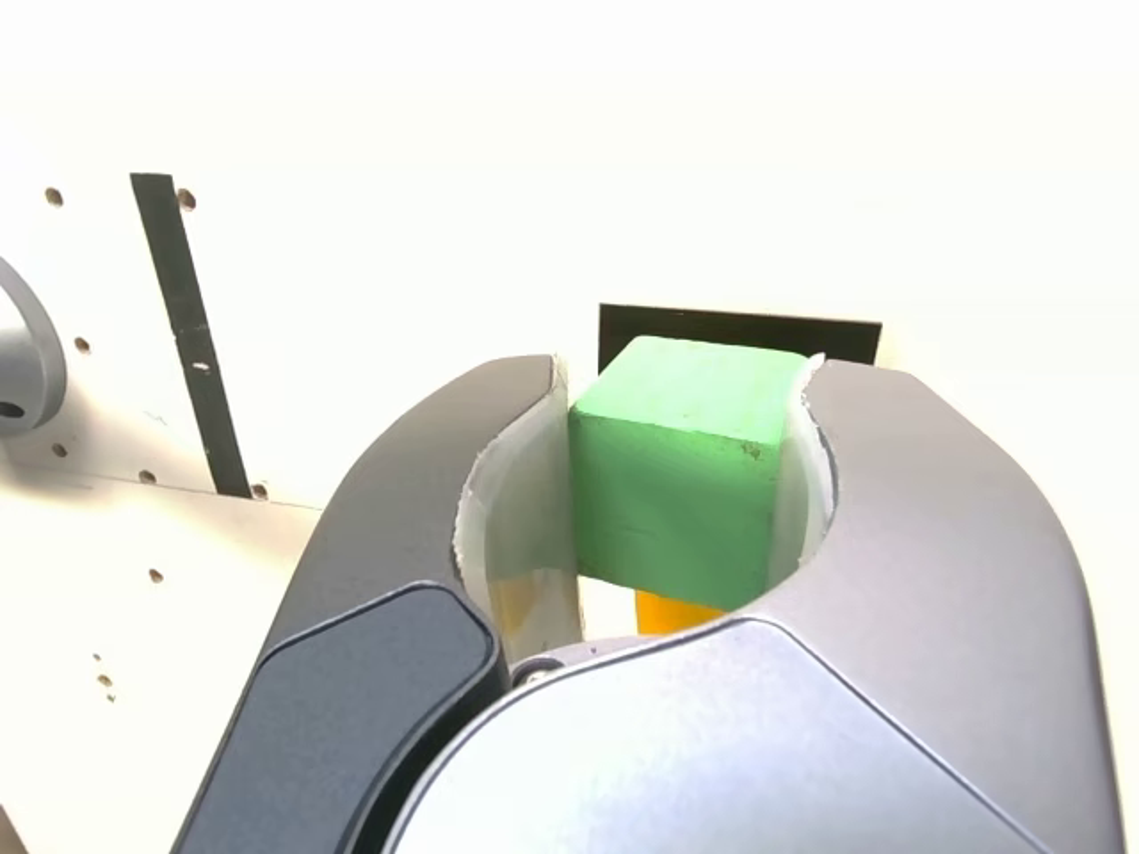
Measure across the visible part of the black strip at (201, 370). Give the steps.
Actual span ≈ 14.7 cm
Opposite edges: (150, 176), (235, 495)
Span in the image = √((235 - 150)² + (495 - 176)²) = 330 px
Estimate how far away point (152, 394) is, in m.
0.322
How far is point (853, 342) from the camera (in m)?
0.239
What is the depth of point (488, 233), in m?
0.252
